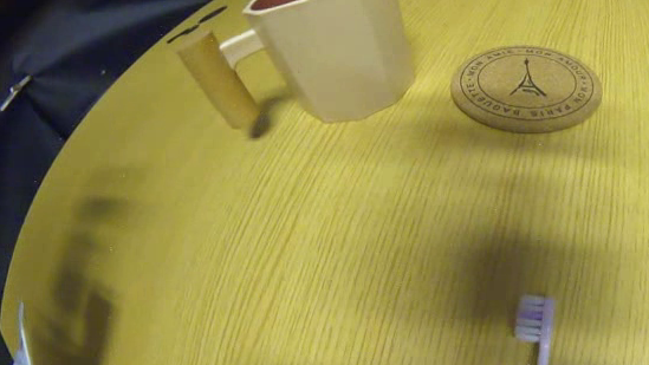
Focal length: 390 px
* **camera depth of the spot at column 274, row 196:** 21.9 centimetres
* **the spot at column 648, row 124 camera depth:** 15.2 centimetres
* **more distant: the spot at column 521, row 46 or the spot at column 577, row 88:** the spot at column 521, row 46
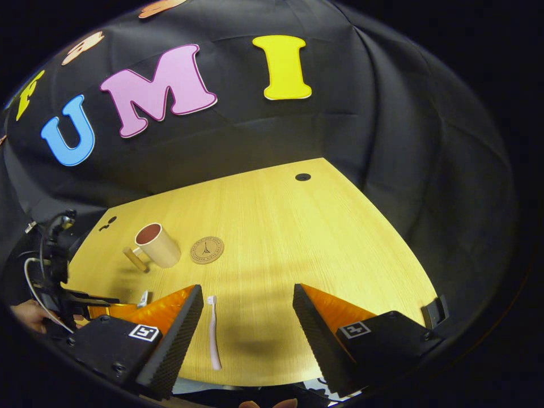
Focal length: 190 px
* **camera depth of the spot at column 362, row 205:** 44.3 centimetres
* **the spot at column 244, row 216 camera depth:** 47.1 centimetres
* **more distant: the spot at column 132, row 171 or the spot at column 119, row 235:** the spot at column 132, row 171
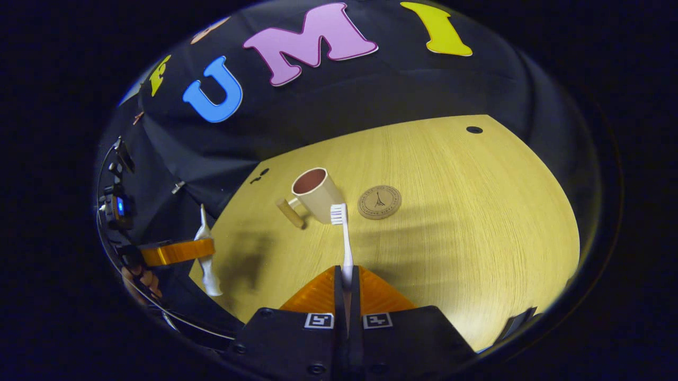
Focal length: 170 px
* **camera depth of the spot at column 295, row 151:** 70.1 centimetres
* **the spot at column 295, row 151 camera depth:** 69.8 centimetres
* **more distant: the spot at column 459, row 97 or the spot at column 435, row 262:** the spot at column 459, row 97
